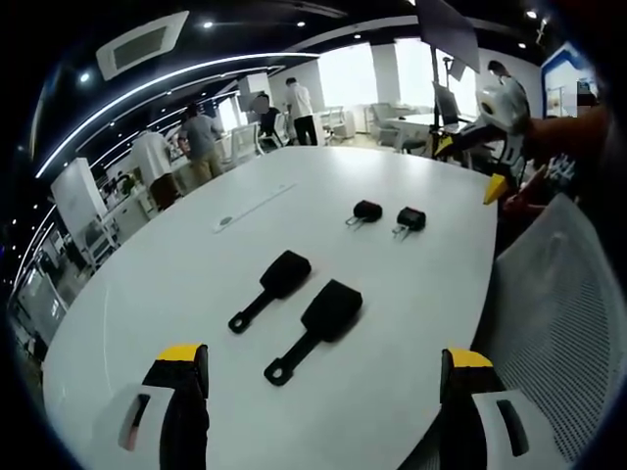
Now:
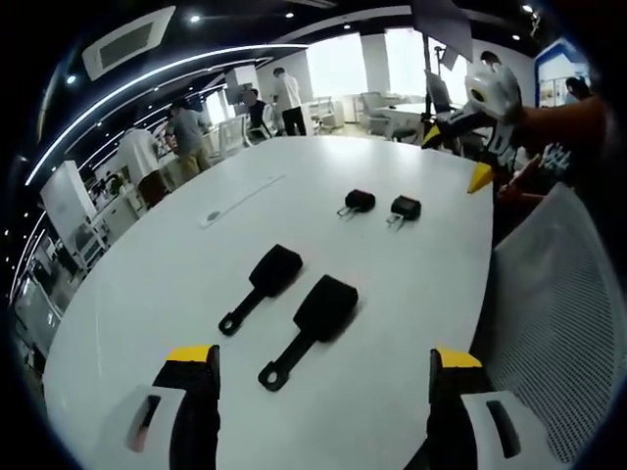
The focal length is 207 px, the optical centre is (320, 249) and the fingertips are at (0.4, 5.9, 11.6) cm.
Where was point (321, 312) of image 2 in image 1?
[327, 313]
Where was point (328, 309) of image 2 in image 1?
[334, 312]
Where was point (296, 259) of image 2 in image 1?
[305, 265]
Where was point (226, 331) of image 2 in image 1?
[236, 329]
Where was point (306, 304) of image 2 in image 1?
[313, 306]
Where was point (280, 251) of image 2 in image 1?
[290, 256]
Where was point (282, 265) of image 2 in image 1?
[292, 270]
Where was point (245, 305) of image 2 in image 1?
[255, 305]
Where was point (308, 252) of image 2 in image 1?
[317, 258]
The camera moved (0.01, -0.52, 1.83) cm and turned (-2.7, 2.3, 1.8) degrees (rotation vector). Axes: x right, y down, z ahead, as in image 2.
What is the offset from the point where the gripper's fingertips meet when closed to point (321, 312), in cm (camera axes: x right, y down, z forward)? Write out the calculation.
In image 1: (327, 313)
Lens distortion: too large to triangulate
Depth: about 23.3 cm
Right of the camera: about 0.0 cm
Down from the camera: about 7.3 cm
Offset = (right, down, depth) - fingertips = (0.0, 7.3, 23.3) - (0.4, 5.9, 11.6) = (-0.4, 1.4, 11.7) cm
Between the fingers? no
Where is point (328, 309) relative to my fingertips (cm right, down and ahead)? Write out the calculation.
In image 1: (334, 312)
Lens distortion: small
With the camera's turn undone = (334, 312) rotated by (2.7, -2.3, -1.8) degrees = (327, 301)
Shift in y = 301 - 309 = -8 px, too small to triangulate
Depth: about 23.2 cm
Right of the camera: about 0.9 cm
Down from the camera: about 7.0 cm
Offset = (right, down, depth) - fingertips = (0.9, 7.0, 23.2) - (0.4, 5.9, 11.6) = (0.5, 1.1, 11.6) cm
Between the fingers? no
